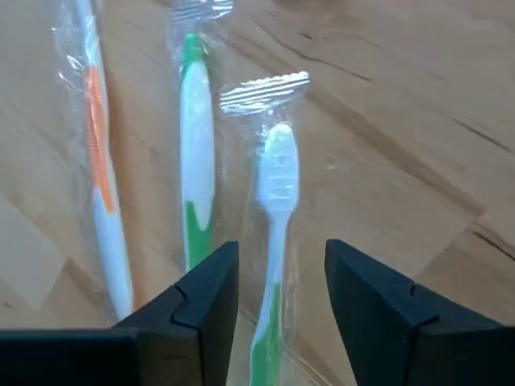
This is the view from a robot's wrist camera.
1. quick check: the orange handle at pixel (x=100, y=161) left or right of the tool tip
Left!
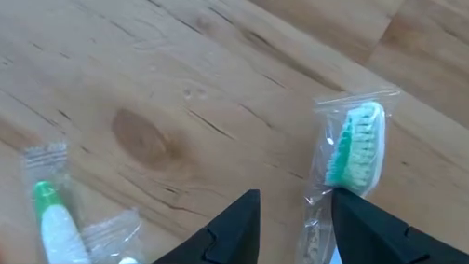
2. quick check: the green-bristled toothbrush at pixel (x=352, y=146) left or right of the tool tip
Right!
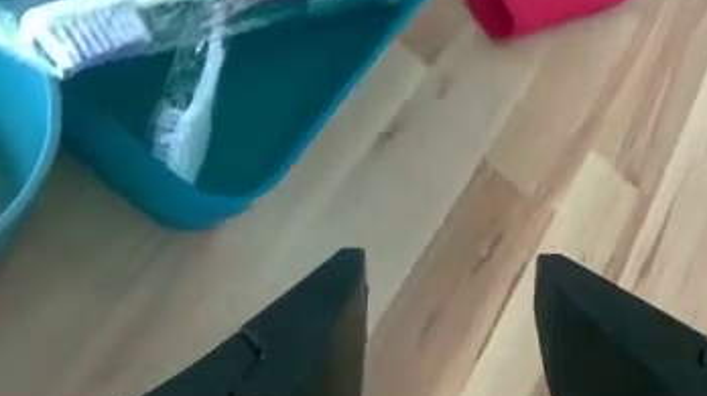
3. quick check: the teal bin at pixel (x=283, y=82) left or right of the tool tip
Left!
